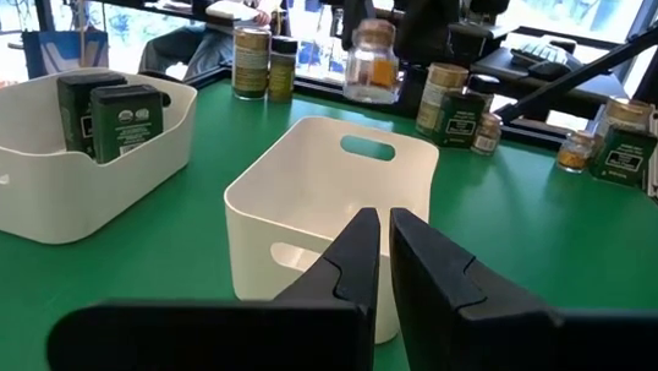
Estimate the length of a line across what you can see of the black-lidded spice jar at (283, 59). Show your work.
Real span ≈ 10.6 cm
Edges: (280, 100), (285, 36)
Apparent span = √((285 − 280)² + (100 − 36)²) = 64 px
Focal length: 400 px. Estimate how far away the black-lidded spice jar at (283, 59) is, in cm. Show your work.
Depth = focal length × real span / apparent span = 400 × 10.6 / 64 = 66.2 cm
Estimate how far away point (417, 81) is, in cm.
69.8
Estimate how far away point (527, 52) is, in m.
1.09
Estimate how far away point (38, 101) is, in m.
0.39
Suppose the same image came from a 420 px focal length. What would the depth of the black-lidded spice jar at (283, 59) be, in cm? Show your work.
Depth = focal length × real span / apparent span = 420 × 10.6 / 64 = 69.6 cm
